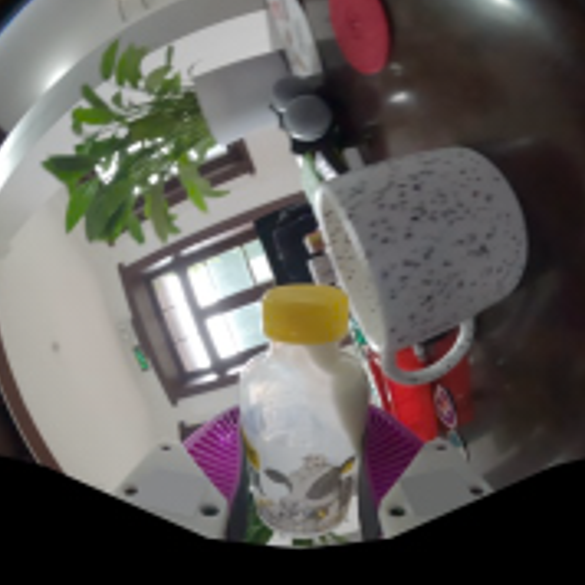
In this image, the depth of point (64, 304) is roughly 240.5cm.
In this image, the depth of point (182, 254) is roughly 342.1cm.
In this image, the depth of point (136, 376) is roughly 331.8cm.
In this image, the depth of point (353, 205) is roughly 10.4cm.
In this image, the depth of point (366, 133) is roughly 23.8cm.
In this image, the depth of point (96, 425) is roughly 224.8cm.
